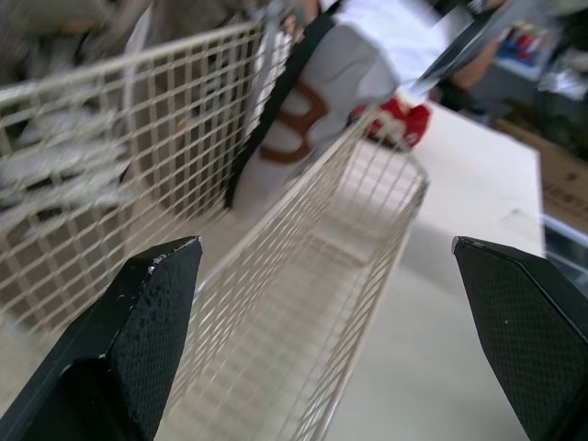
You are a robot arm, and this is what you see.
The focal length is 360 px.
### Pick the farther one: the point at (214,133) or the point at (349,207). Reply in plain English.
Between the point at (214,133) and the point at (349,207), the object deeper in the scene is the point at (349,207).

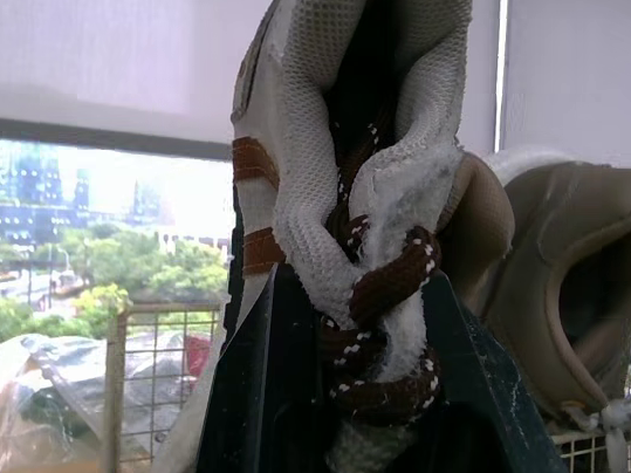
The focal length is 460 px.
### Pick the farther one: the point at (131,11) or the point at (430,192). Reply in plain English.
Between the point at (131,11) and the point at (430,192), the object deeper in the scene is the point at (131,11).

